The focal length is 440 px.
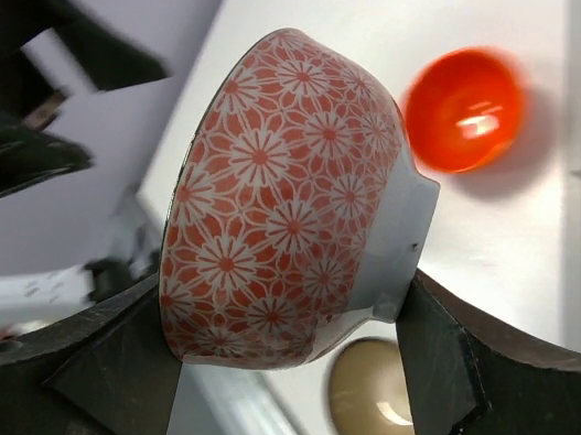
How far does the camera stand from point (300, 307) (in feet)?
0.34

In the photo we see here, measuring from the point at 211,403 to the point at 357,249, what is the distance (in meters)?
0.59

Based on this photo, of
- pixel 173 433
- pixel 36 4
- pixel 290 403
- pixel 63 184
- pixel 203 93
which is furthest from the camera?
pixel 63 184

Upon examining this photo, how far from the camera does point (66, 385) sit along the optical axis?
7.5 cm

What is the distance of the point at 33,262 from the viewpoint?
875mm

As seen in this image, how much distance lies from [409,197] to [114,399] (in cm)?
8.5

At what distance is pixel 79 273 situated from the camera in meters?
0.60

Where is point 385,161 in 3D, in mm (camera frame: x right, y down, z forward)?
(25, -15, 111)

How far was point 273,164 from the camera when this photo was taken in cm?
9.8

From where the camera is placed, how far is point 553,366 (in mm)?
59

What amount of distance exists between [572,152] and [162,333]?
14.25 inches

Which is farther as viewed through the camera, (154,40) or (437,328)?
(154,40)

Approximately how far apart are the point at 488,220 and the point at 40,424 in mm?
388

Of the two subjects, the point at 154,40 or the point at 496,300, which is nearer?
the point at 496,300

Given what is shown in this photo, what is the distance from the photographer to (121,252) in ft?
2.86

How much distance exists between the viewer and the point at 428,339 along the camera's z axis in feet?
0.34

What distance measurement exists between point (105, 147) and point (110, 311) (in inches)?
31.66

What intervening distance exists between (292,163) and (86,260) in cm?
95.3

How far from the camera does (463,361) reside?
0.08 m

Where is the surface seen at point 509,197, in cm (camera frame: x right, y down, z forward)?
(19.6, -1.8, 37.6)

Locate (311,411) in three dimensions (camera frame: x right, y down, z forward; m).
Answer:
(0.024, 0.224, 0.497)

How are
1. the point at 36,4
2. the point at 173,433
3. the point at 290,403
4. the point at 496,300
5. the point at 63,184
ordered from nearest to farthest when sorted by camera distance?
1. the point at 36,4
2. the point at 496,300
3. the point at 290,403
4. the point at 173,433
5. the point at 63,184

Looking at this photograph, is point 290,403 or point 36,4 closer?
point 36,4
